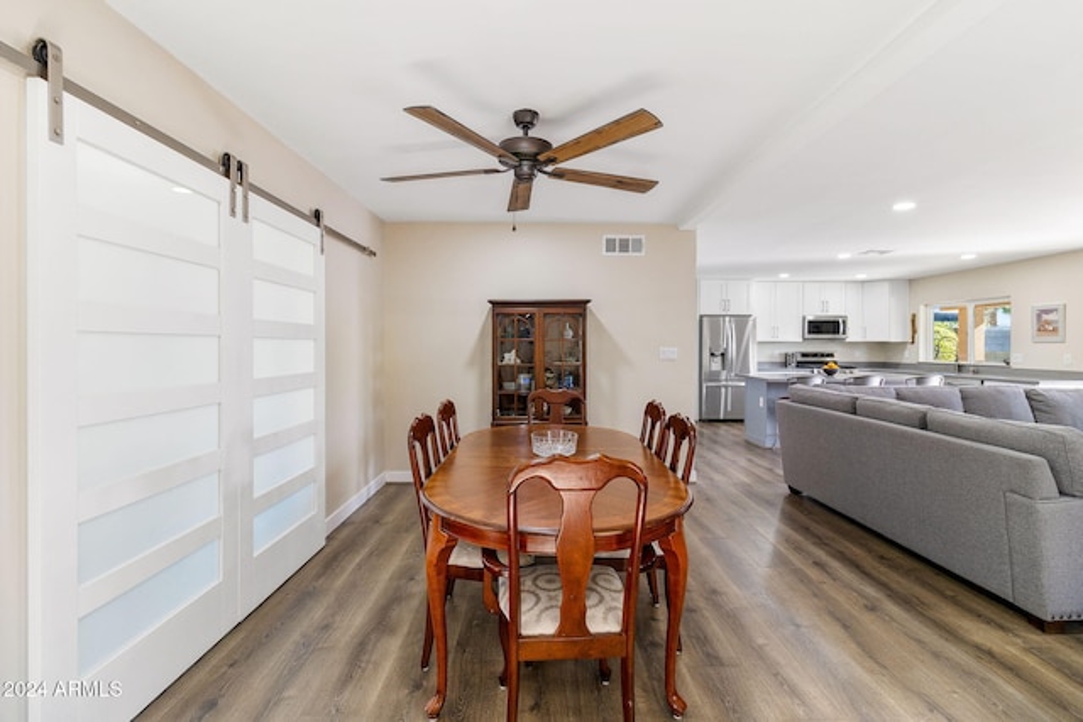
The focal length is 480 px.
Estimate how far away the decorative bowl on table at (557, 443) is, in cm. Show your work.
Edges: (530, 444), (577, 442)
True size ~ 24.2 cm
Apparent size = sqrt((577 - 530)**2 + (444 - 442)**2) = 47 px
Distance from the camera = focal length * true size / apparent size = 480 * 24.2 / 47 = 247.1 cm
